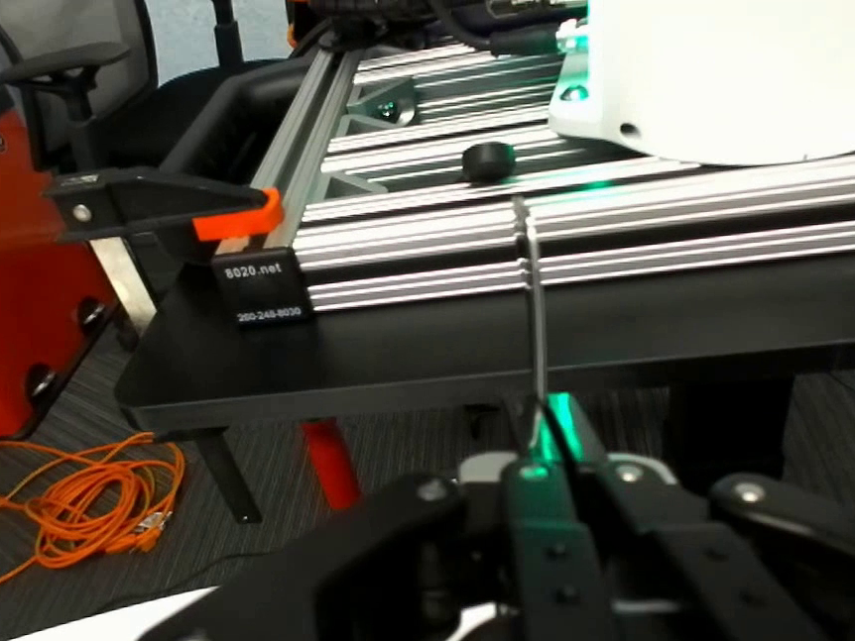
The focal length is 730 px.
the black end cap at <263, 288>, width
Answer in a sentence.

The black end cap at <263, 288> is roughly 3.8 cm across.

